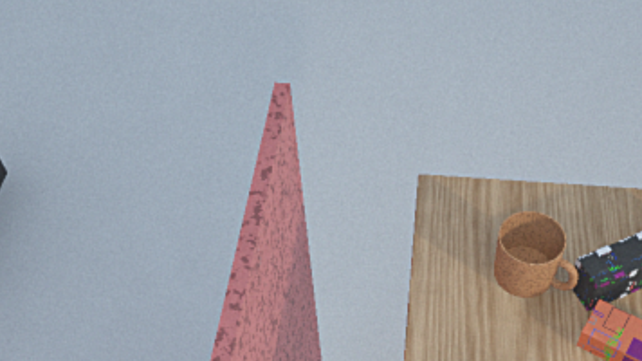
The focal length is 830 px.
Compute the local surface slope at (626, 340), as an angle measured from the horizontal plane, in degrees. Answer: 1 deg
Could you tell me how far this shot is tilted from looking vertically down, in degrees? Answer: 40 deg
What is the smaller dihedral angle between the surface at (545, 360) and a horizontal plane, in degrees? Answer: 0 deg
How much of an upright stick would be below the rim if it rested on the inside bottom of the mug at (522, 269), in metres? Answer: 0.07 m
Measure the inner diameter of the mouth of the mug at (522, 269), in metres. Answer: 0.08 m
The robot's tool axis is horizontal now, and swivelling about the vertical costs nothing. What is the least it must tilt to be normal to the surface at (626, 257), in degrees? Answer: 90 deg
